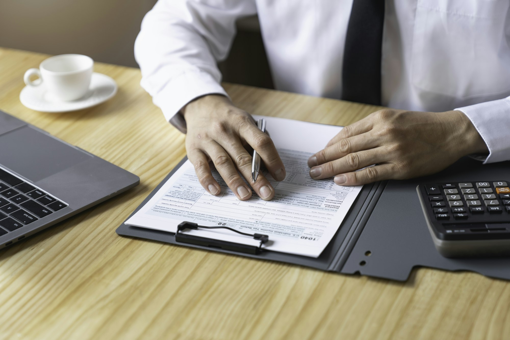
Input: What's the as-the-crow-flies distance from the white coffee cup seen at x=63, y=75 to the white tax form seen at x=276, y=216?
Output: 41.6 cm
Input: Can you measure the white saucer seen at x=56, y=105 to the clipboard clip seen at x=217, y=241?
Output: 40.4 cm
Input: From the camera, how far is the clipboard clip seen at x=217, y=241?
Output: 69.0 cm
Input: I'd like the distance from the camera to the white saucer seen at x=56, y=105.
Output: 95.5 cm
